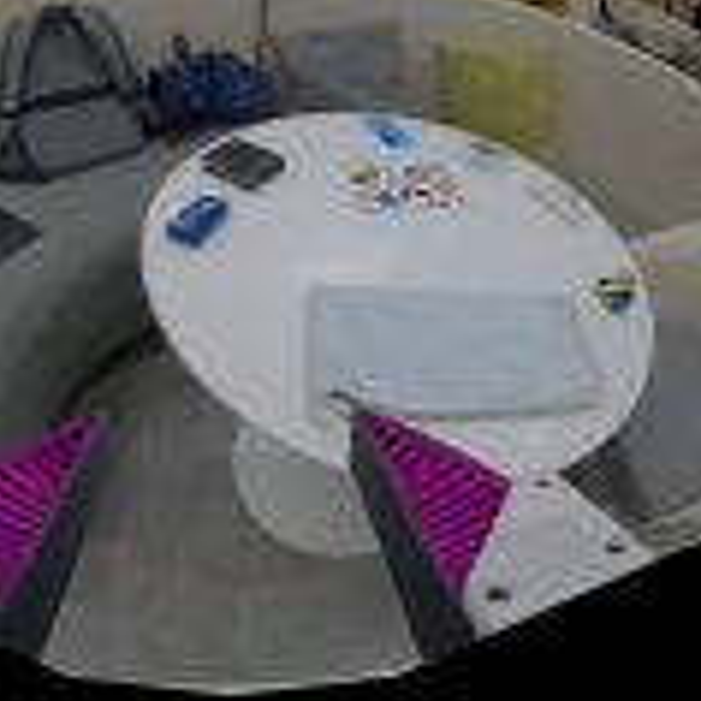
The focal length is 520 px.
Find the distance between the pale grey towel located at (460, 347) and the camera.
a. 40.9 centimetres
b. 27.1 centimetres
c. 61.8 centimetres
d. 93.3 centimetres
c
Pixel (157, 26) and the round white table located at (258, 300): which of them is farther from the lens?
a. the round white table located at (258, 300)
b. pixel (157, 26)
b
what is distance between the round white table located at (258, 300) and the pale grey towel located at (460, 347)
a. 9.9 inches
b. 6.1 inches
a
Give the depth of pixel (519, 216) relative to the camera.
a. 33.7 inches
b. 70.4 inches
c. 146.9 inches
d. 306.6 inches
a
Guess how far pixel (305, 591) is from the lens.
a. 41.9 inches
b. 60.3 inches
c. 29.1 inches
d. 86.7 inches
a
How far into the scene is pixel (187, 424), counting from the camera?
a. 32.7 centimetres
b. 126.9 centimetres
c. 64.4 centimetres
b
